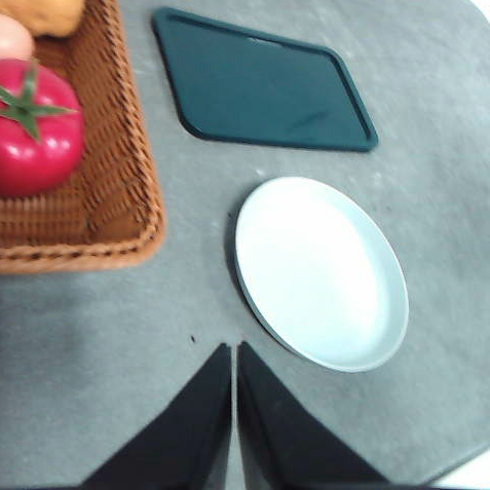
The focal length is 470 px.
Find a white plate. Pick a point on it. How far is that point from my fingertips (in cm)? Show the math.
Where the fingertips would meet: at (238, 356), depth: about 12.3 cm
White plate: at (322, 278), depth: about 42.9 cm
Forward = object depth - fingertip depth = 42.9 - 12.3 = 30.6 cm
Right of the fingertips: about 7.9 cm
Down from the fingertips: about 0.3 cm
Total distance = sqrt(forward^2 + right^2 + down^2) = sqrt(30.6^2 + 7.9^2 + 0.3^2) = 31.6 cm
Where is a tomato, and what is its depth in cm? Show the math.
Position in the image: (13, 135)
Edge pixels: (14, 59), (14, 196)
Apparent size = 196 - 59 = 137 px
Physical size: about 8.4 cm
Depth = focal length * physical size / apparent size = 470 * 8.4 / 137 = 28.8 cm
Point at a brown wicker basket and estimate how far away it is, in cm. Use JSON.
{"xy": [102, 222], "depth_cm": 32.6}
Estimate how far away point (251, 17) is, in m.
0.580
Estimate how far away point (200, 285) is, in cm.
36.7
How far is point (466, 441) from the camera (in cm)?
42.7
